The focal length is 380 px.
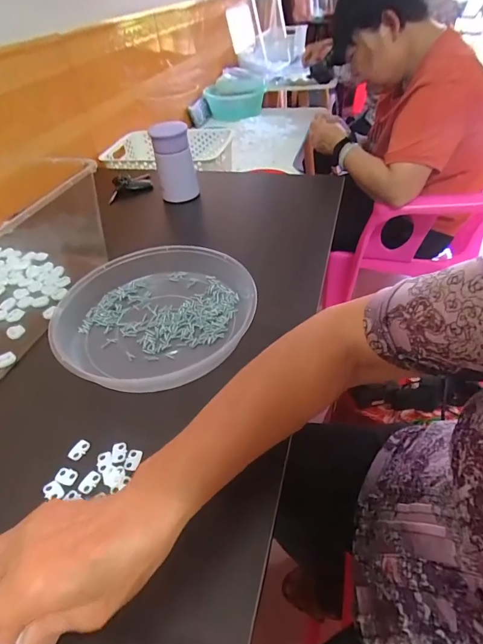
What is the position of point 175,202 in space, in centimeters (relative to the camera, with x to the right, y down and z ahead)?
(-12.8, -23.5, 73.9)

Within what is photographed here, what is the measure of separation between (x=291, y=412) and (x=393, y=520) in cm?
15.4

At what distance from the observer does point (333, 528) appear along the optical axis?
0.541 meters

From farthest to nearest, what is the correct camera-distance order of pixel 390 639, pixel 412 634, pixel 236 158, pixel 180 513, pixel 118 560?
pixel 236 158
pixel 390 639
pixel 412 634
pixel 180 513
pixel 118 560

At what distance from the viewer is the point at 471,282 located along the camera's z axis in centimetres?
23.2

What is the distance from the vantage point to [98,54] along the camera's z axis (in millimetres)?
992

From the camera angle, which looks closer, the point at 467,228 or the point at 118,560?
the point at 118,560

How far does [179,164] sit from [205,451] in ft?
1.919

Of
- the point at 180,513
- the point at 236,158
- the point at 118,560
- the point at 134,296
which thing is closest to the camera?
the point at 118,560

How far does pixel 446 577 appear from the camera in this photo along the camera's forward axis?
27.1 centimetres

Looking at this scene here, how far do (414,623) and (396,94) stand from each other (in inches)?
46.89

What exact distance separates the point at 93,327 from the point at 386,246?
868 millimetres

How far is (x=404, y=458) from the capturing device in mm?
401

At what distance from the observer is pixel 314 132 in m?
1.068

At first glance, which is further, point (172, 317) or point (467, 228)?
point (467, 228)

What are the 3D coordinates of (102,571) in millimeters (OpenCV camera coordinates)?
(-76, 136, 205)

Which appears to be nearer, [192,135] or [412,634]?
[412,634]

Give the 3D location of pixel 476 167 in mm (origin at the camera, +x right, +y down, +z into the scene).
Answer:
(618, -405, 991)

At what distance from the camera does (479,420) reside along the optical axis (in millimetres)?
266

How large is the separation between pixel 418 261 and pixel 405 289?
3.059ft

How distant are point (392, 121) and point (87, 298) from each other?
2.683 ft

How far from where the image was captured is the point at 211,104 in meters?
1.539

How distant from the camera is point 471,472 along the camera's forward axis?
9.74 inches
